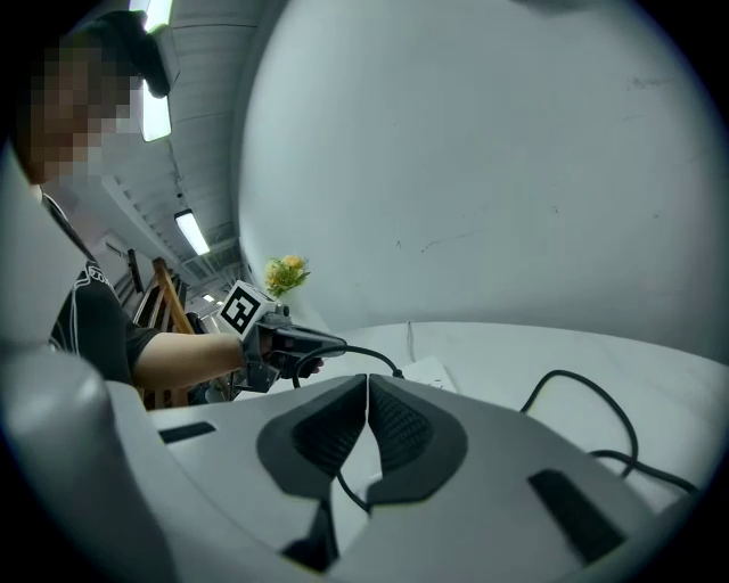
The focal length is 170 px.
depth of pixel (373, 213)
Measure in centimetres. around 43.3 centimetres
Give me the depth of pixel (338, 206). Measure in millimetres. around 510 millimetres
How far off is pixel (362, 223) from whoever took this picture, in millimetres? around 475 millimetres
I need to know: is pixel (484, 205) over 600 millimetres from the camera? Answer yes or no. no
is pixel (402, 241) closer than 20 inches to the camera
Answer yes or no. yes
